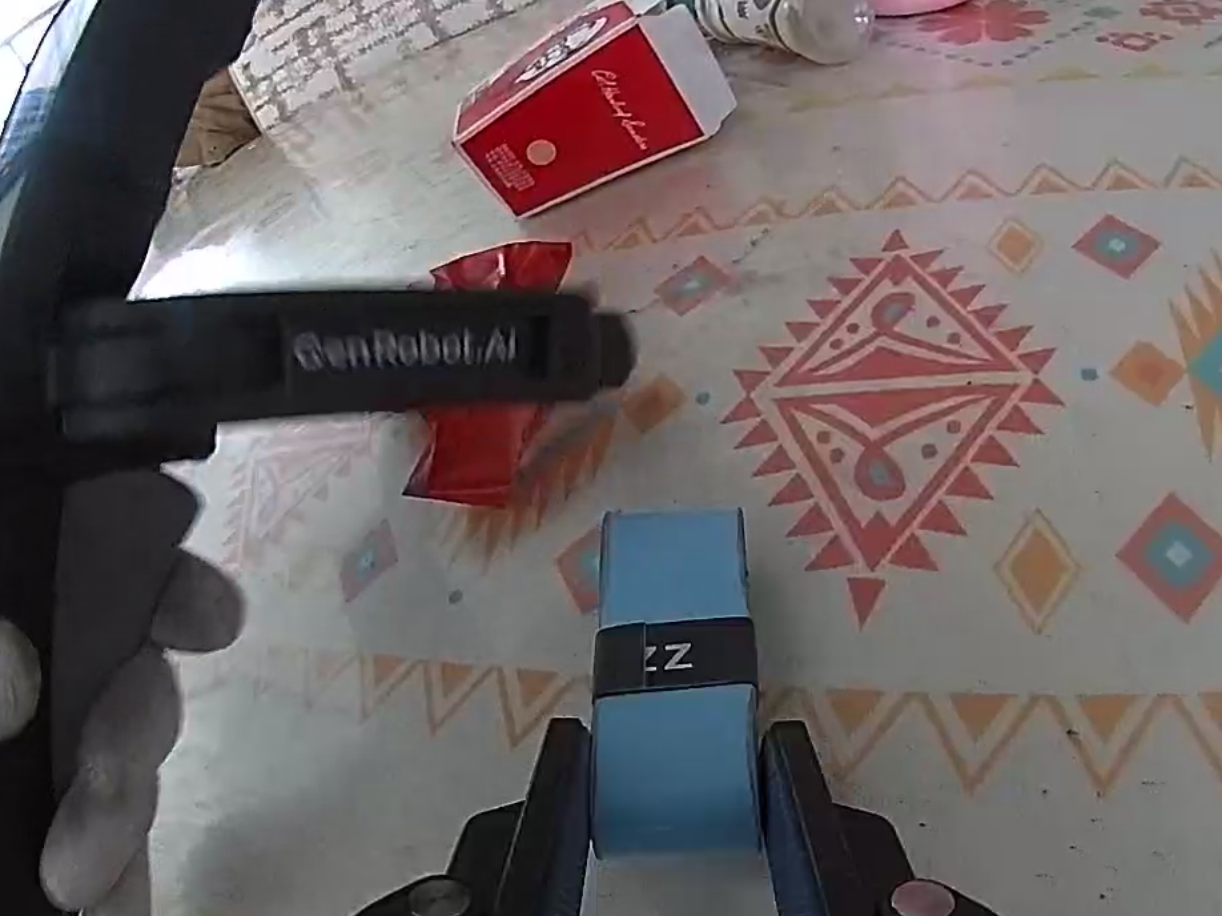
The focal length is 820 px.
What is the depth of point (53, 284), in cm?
8.2
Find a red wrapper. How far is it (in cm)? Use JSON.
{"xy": [471, 457], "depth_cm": 18.4}
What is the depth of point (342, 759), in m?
0.169
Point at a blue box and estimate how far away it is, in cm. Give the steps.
Position in the image: (671, 649)
Endpoints: (596, 683), (755, 681)
Apparent span = √((755 − 596)² + (683 − 681)²) = 159 px
Physical span ≈ 2.4 cm
Depth = focal length × physical span / apparent span = 820 × 2.4 / 159 = 12.4 cm
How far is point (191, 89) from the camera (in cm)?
9.5
